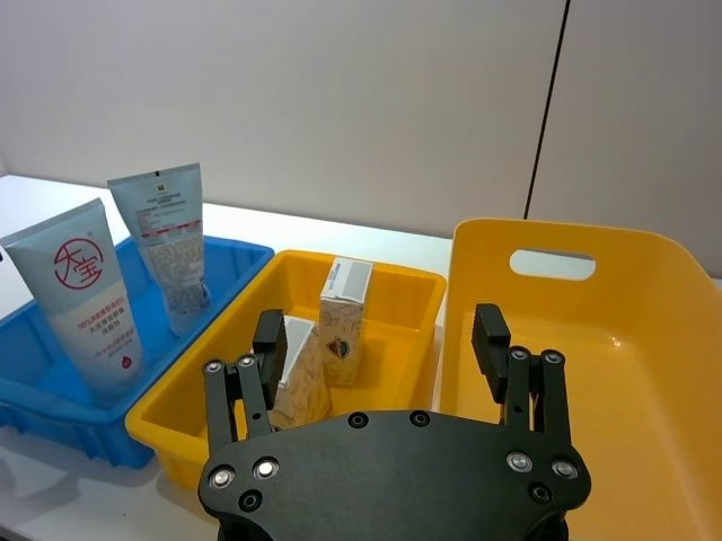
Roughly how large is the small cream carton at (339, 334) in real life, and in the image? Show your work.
Physical size ≈ 11.2 cm
Edges: (333, 385), (349, 259)
Apparent size = √((349 - 333)² + (385 - 259)²) = 127 px
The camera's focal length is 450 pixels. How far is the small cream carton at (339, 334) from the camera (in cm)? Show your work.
Distance = focal length · physical size / apparent size = 450 · 11.2 / 127 = 39.7 cm
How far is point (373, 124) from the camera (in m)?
0.57
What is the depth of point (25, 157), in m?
0.80
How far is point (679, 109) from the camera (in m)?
0.45
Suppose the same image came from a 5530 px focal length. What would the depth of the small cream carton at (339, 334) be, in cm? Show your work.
Distance = focal length · physical size / apparent size = 5530 · 11.2 / 127 = 487.7 cm
